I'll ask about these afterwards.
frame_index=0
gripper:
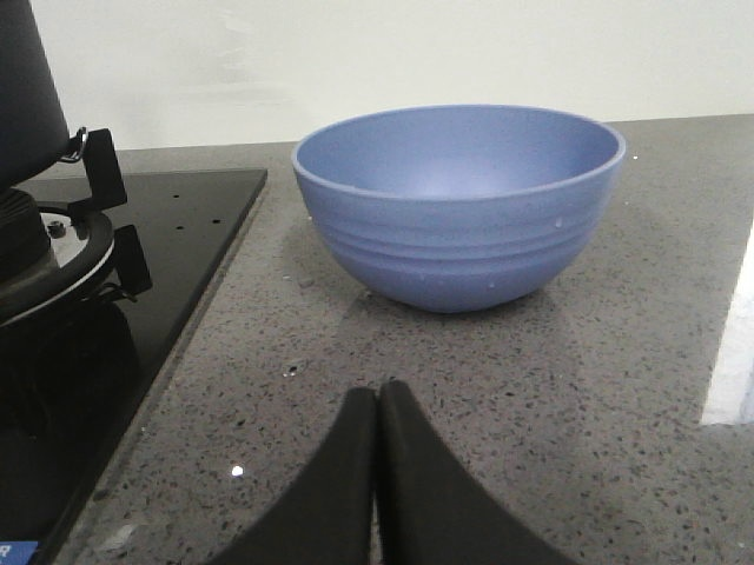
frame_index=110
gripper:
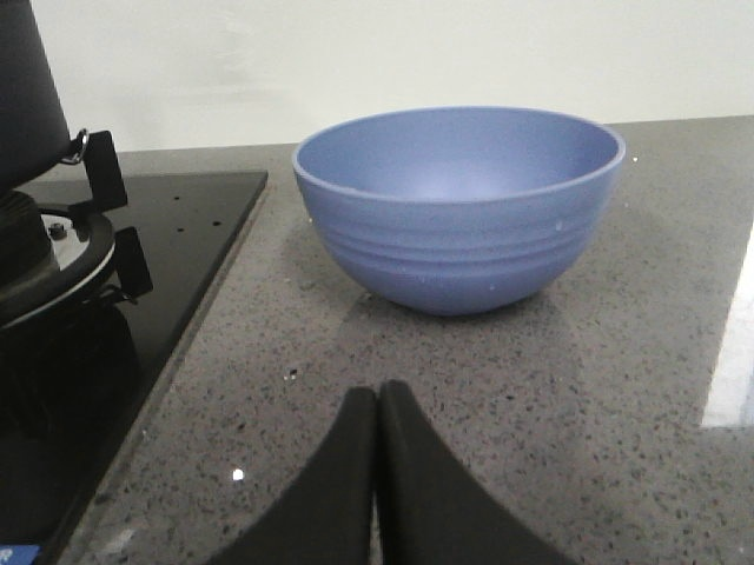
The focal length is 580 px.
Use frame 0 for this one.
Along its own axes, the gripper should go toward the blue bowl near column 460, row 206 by 1 in right and 1 in up.
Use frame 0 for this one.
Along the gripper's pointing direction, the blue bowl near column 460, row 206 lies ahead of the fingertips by 4 in.
